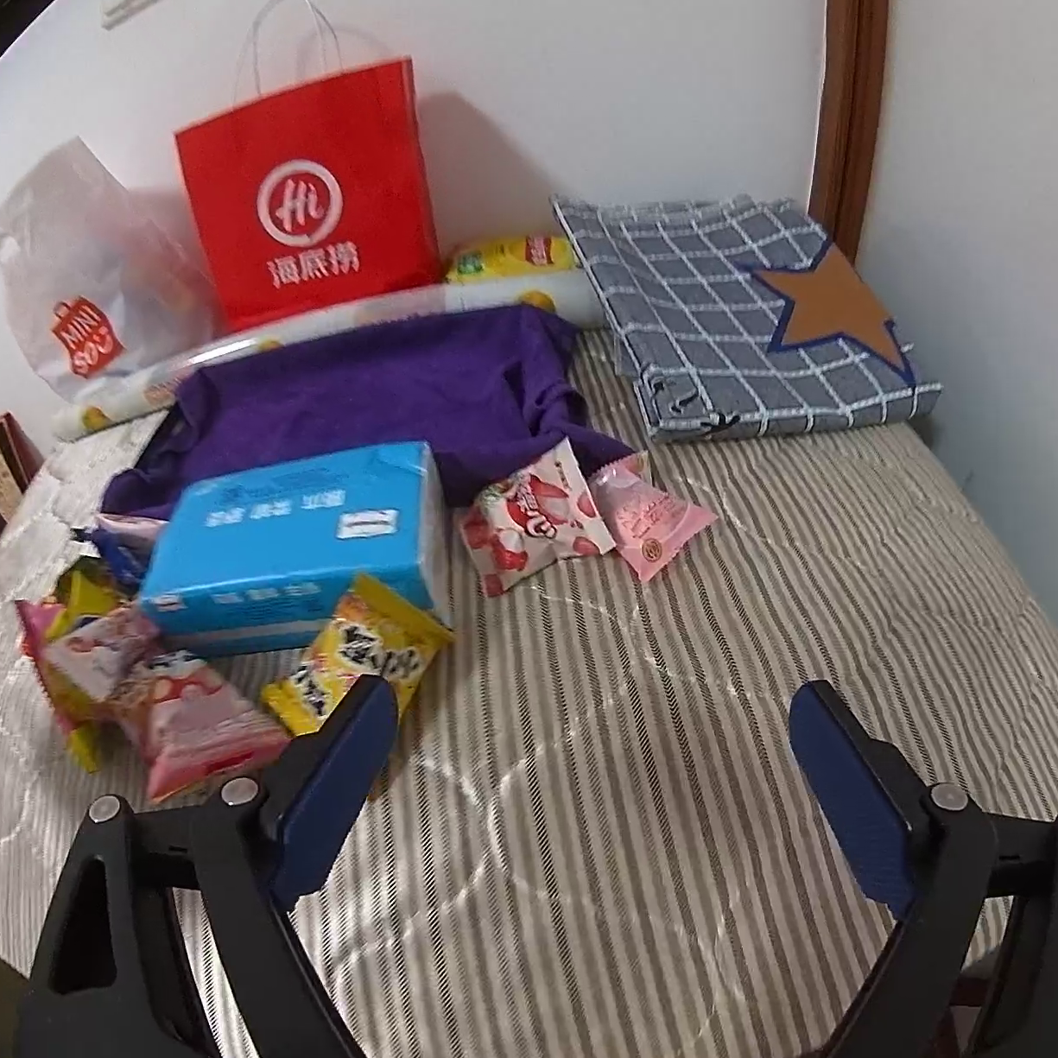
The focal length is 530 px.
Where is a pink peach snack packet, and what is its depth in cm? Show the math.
Location: (650, 525)
Edges: (604, 467), (680, 550)
Apparent span = √((680 − 604)² + (550 − 467)²) = 113 px
Physical span ≈ 6.1 cm
Distance from the camera = focal length × physical span ÷ apparent span = 530 × 6.1 ÷ 113 = 28.6 cm
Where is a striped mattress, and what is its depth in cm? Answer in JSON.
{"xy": [592, 864], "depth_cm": 17.7}
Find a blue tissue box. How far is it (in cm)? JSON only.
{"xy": [257, 553], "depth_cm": 20.5}
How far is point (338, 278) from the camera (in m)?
0.417
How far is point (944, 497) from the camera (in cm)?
31.9
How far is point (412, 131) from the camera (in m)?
0.334
